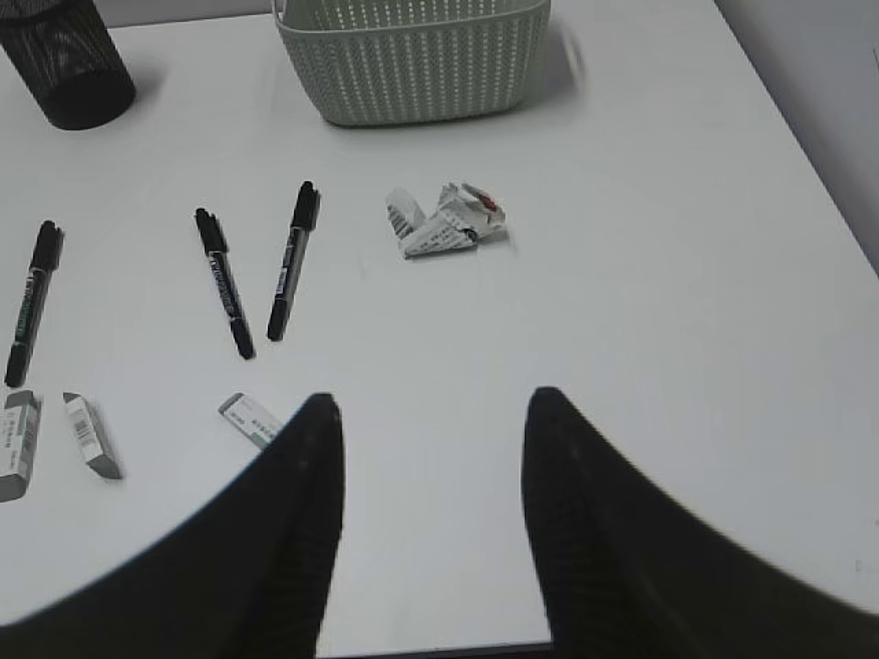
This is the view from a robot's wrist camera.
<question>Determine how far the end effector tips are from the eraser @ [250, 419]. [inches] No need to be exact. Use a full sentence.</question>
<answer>The eraser @ [250, 419] sits 11 in from the gripper's fingertips.</answer>
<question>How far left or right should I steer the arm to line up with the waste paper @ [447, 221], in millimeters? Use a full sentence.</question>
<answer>The side offset from the fingertips to the waste paper @ [447, 221] works out to 13 mm right.</answer>
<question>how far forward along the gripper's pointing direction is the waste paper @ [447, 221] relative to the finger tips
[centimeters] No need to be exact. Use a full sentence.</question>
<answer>The approach-axis offset between the TCP and the waste paper @ [447, 221] is 32 cm.</answer>
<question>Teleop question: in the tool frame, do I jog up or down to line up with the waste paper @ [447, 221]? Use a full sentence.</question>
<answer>To aim directly at the waste paper @ [447, 221], the end effector must shift, in its own frame, down.</answer>
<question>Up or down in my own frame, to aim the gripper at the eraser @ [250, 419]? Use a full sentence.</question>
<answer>For pointing at the eraser @ [250, 419], the required vertical shift in the gripper frame is down.</answer>
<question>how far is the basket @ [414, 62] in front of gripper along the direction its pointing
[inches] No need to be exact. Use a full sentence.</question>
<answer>Depth-wise, along the approach, the basket @ [414, 62] lies in front of the fingers by 16 in.</answer>
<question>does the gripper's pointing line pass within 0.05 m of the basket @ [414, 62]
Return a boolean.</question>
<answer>true</answer>
